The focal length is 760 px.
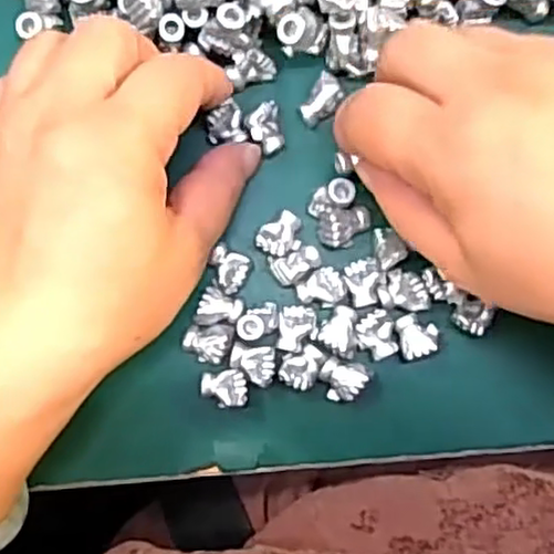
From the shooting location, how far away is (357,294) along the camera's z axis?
274 mm

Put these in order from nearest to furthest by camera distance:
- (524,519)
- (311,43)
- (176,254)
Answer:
(524,519) → (176,254) → (311,43)

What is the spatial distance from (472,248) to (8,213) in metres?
0.14

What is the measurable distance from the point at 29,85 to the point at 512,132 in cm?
14.0

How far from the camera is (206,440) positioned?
0.908 feet

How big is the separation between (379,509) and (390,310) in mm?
75

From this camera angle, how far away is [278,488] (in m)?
0.30

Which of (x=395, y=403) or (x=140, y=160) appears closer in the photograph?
(x=140, y=160)

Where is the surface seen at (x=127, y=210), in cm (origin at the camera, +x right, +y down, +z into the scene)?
(-4.3, -1.9, 21.7)

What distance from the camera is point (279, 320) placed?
0.27m

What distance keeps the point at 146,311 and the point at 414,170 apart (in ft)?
0.29

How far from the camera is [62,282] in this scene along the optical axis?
0.21 m

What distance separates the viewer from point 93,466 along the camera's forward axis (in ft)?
0.91

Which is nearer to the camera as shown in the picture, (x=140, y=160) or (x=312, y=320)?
(x=140, y=160)

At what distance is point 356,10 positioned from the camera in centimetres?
26.5

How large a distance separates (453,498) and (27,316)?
0.13 metres

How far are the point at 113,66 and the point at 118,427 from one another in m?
0.13

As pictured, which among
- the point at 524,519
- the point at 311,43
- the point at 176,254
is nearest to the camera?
the point at 524,519

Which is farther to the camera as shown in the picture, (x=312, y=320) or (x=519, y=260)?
(x=312, y=320)

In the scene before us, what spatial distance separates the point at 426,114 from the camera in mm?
214

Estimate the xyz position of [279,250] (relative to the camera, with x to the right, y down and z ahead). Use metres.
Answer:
(0.001, -0.009, 0.273)

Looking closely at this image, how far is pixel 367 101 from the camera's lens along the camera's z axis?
233 mm

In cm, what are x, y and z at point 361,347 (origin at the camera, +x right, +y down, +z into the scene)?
(3.0, 2.6, 27.5)
